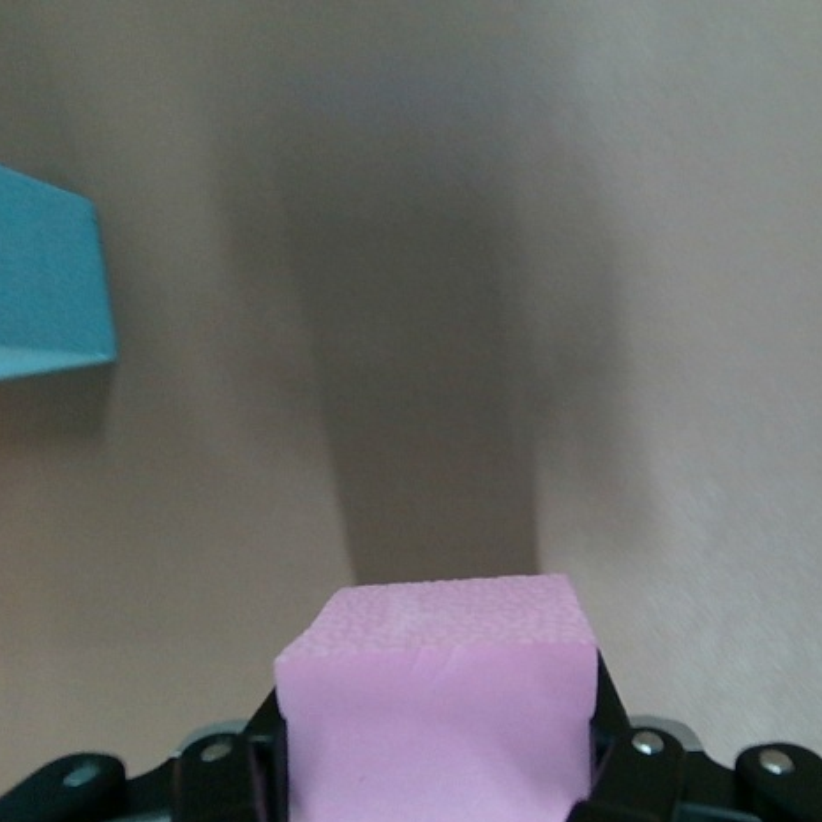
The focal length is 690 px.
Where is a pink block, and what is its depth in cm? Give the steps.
Pixel: (434, 697)
Endpoints: (283, 710), (591, 710)
Size in pixels = 591 - 283 = 308 px
Real size: about 5.6 cm
Depth = focal length * real size / size in pixels = 690 * 5.6 / 308 = 12.5 cm
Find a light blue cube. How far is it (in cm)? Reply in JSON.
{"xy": [16, 265], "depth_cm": 21.2}
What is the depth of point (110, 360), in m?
0.252
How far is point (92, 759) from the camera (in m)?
0.108
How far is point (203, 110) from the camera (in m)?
0.244
